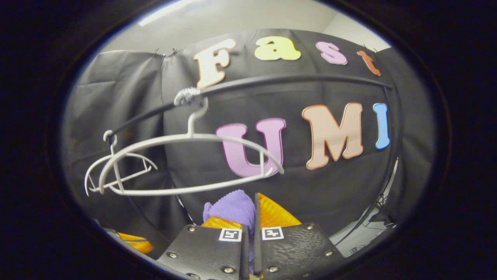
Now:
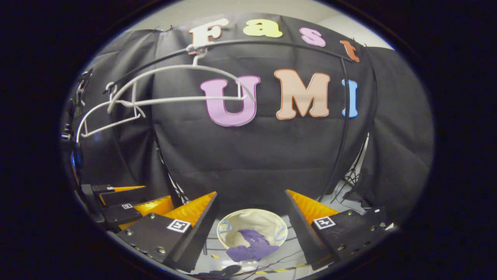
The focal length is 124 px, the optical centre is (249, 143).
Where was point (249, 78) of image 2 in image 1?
[273, 122]
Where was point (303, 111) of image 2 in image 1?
[336, 155]
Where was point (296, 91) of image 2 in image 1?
[328, 133]
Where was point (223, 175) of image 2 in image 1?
hidden
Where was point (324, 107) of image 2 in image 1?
[358, 145]
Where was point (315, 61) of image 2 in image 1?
[344, 87]
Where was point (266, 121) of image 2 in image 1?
[294, 171]
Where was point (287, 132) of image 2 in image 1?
[318, 178]
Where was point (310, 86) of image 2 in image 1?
[343, 122]
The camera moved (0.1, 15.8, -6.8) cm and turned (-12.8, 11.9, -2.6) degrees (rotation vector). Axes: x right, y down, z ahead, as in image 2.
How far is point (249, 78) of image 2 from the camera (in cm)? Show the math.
In image 1: (273, 122)
Lens distortion: too large to triangulate
Estimated depth ≈ 54.9 cm
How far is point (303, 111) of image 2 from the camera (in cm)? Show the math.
In image 1: (336, 155)
Lens distortion: too large to triangulate
Estimated depth ≈ 61.8 cm
